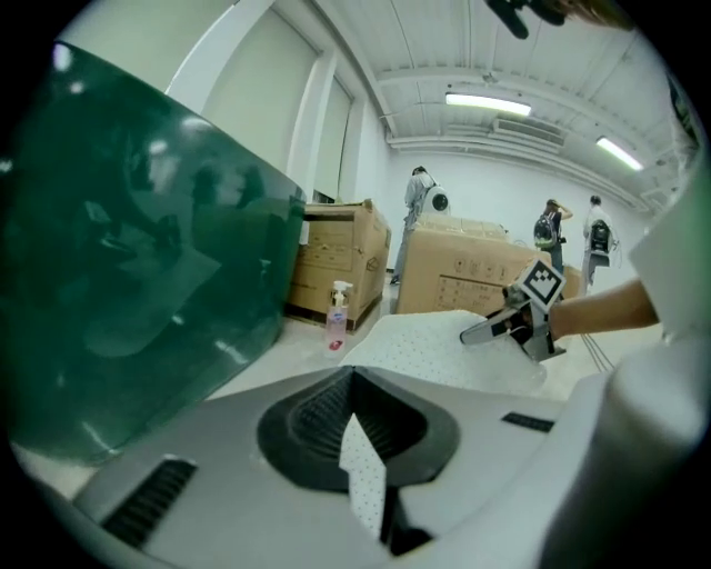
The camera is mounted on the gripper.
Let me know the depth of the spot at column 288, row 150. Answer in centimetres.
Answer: Close to 109.9 cm.
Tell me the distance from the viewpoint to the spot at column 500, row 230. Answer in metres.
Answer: It's 0.768 m away.
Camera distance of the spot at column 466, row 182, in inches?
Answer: Depth: 96.4 in.
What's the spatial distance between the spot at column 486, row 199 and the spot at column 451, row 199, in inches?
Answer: Roughly 25.3 in.
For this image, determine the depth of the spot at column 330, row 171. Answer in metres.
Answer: Looks like 1.681 m.
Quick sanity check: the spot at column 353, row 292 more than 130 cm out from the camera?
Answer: no
